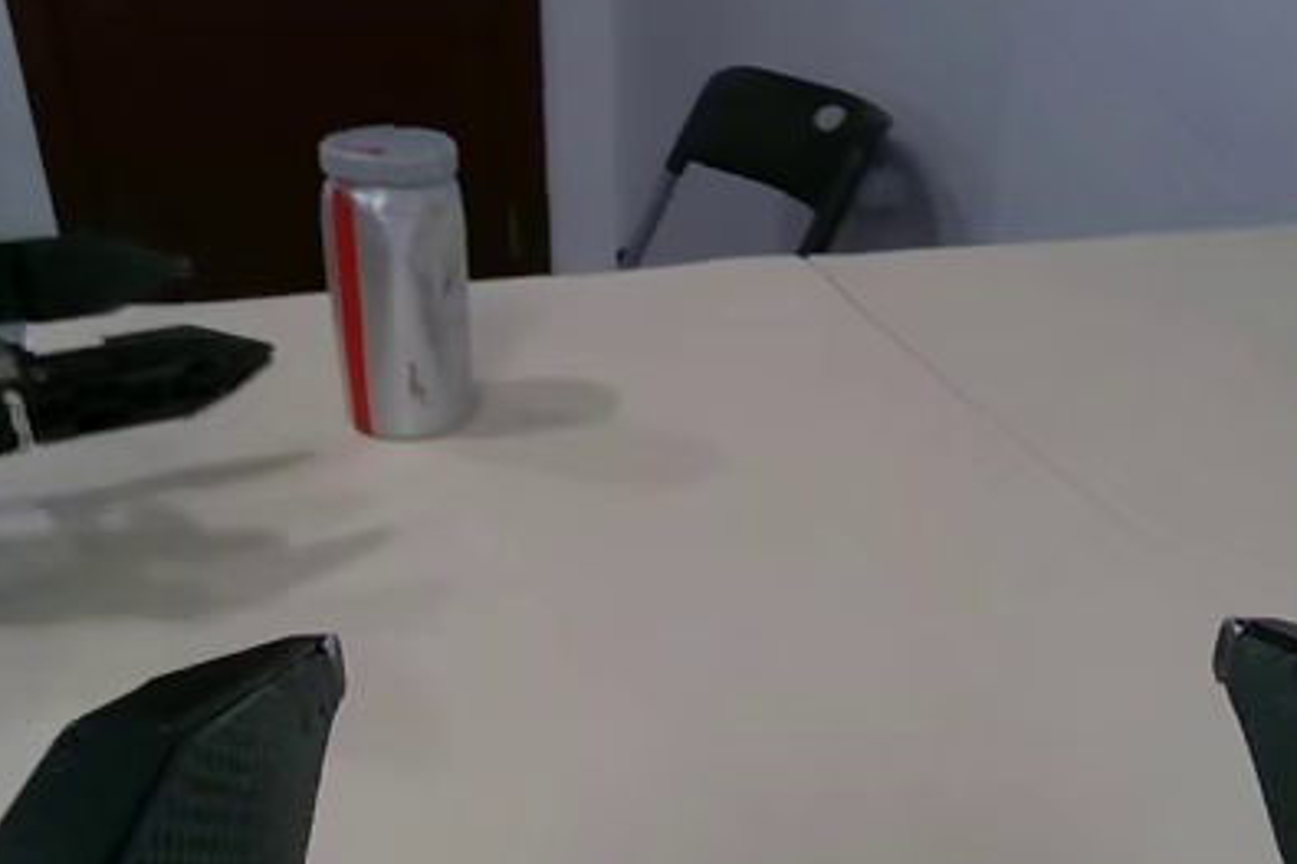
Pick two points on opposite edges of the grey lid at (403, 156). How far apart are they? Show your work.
Physical size ≈ 5.0 cm
Endpoints: (320, 156), (458, 156)
Apparent size = 458 − 320 = 138 px
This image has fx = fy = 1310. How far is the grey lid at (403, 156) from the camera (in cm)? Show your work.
Depth = focal length × physical size / apparent size = 1310 × 5.0 / 138 = 47.5 cm
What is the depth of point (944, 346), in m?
0.642
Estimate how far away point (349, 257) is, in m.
0.488
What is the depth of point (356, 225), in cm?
47.9
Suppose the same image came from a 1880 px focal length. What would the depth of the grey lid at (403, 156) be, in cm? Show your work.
Depth = focal length × physical size / apparent size = 1880 × 5.0 / 138 = 68.1 cm
